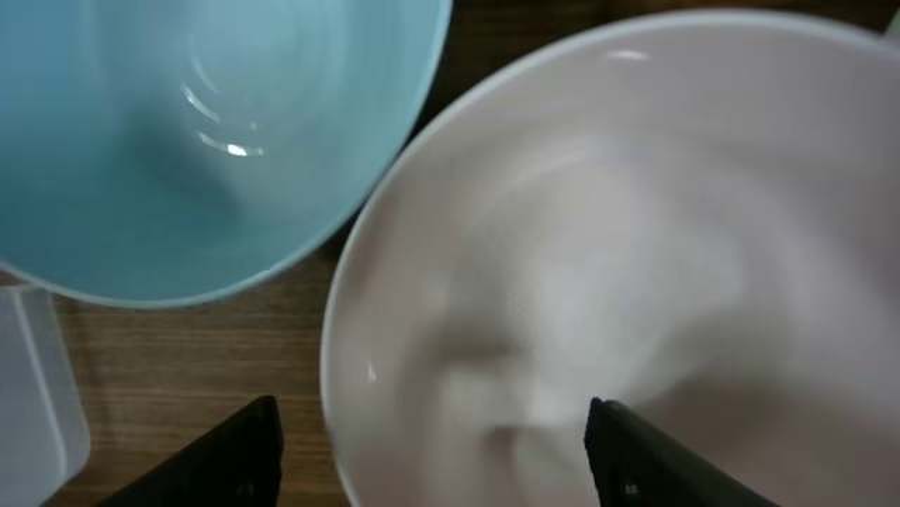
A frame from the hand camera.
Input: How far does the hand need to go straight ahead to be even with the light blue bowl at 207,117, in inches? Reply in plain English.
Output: Only counting the approach direction, the light blue bowl at 207,117 is forward of the fingertip plane by 2.2 inches.
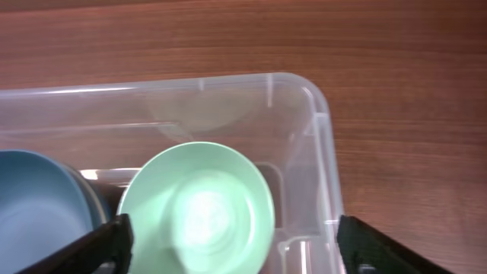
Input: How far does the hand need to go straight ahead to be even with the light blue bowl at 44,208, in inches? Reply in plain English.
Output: Only counting the approach direction, the light blue bowl at 44,208 is forward of the fingertip plane by 4.3 inches.
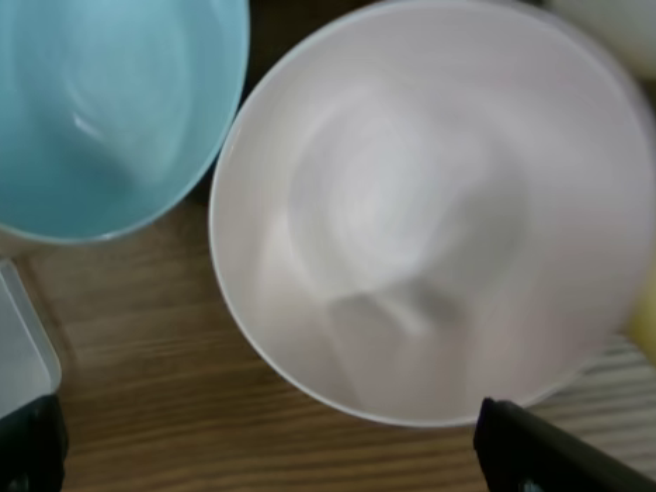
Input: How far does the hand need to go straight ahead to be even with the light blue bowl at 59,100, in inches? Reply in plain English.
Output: Only counting the approach direction, the light blue bowl at 59,100 is forward of the fingertip plane by 4.5 inches.
